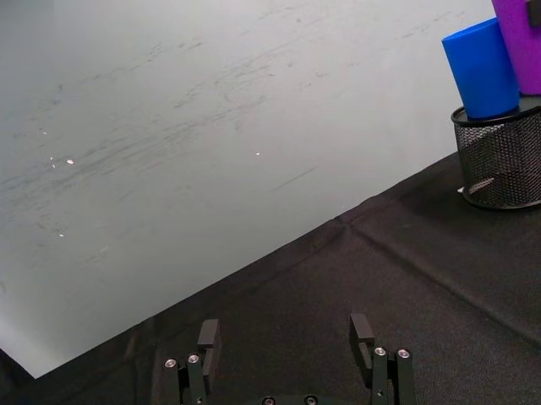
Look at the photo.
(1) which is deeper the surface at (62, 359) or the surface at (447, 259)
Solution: the surface at (62, 359)
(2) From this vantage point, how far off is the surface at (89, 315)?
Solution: approximately 67.9 cm
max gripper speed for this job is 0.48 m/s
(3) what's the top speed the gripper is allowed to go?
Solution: 0.48 m/s
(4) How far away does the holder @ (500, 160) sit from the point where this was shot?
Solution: approximately 31.6 cm
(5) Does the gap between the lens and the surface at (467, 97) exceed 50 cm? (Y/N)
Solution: N
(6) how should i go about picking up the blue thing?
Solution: grip it gently around its sides and lift it straight up so nothing under it tips over.
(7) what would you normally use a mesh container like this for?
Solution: it's usually for holding pens, pencils or other small desk items.
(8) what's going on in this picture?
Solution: a gripper is over a dark cloth beside a scuffed grey surface, with a blue cup-like object and a purple object at a black mesh container in the upper right.
